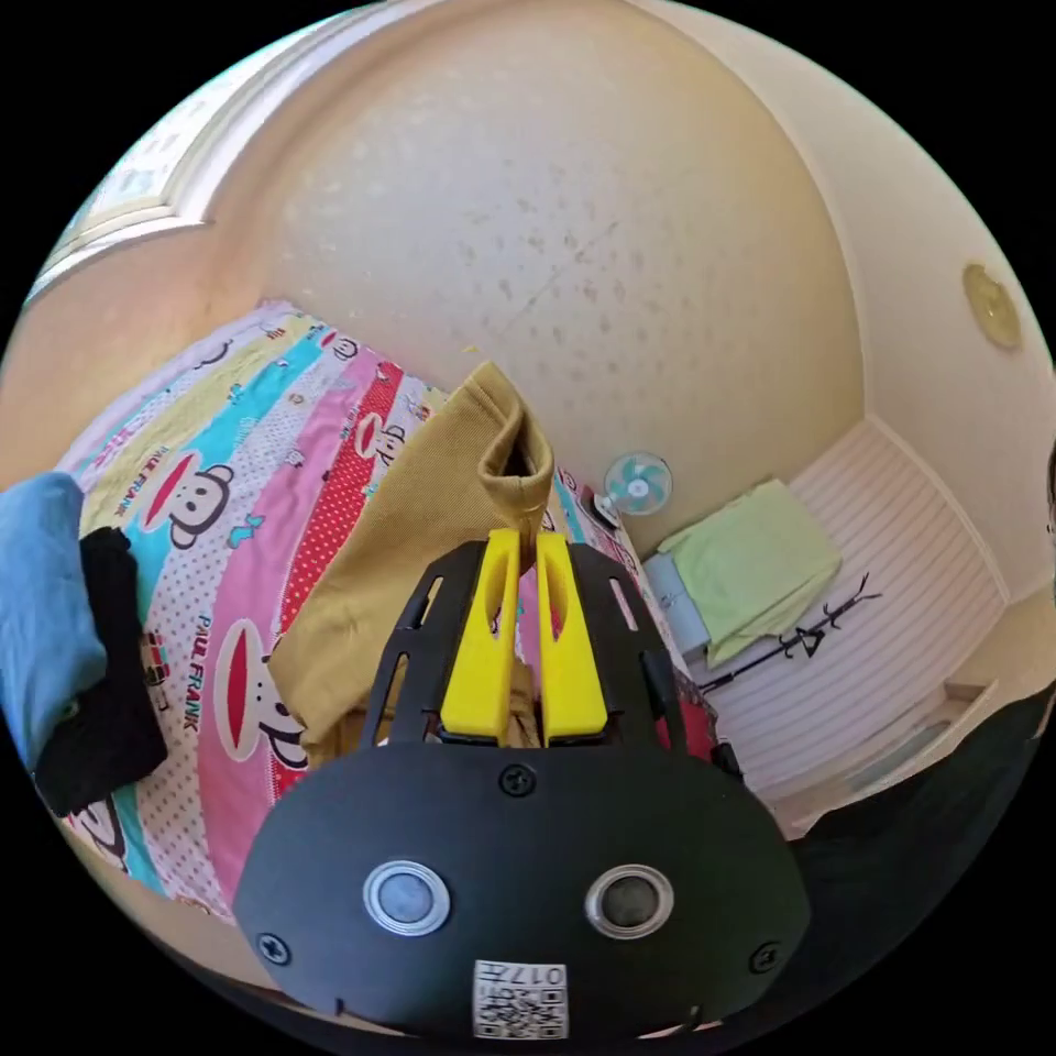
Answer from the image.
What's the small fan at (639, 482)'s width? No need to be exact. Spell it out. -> Thirty-seven centimetres
